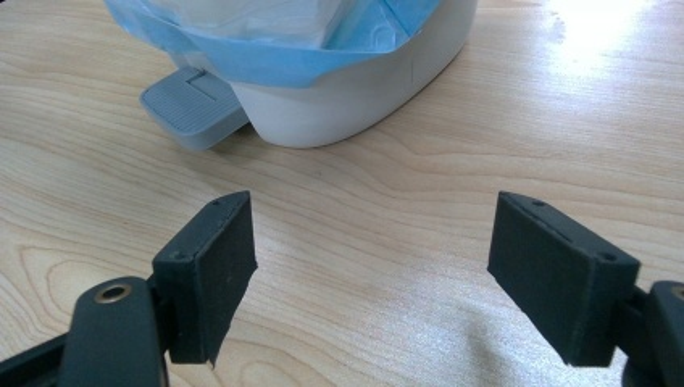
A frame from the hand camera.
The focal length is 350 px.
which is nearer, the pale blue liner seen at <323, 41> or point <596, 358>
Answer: point <596, 358>
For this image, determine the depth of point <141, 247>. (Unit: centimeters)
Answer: 16.9 cm
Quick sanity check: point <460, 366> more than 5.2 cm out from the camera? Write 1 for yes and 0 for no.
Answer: 1
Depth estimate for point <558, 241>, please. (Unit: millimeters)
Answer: 72 mm
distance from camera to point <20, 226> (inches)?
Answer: 7.6 in
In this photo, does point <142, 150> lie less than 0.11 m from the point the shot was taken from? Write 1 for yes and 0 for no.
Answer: 0
